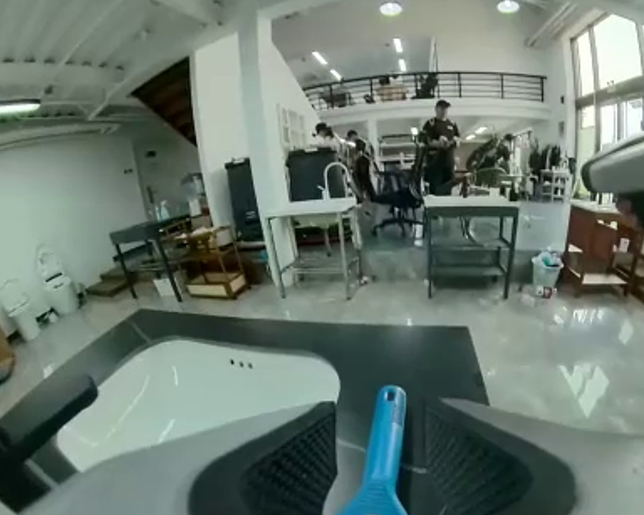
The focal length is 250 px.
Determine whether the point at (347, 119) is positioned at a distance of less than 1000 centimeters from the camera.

yes

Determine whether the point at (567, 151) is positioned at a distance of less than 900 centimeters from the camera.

yes

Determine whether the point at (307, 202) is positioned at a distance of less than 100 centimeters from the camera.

no

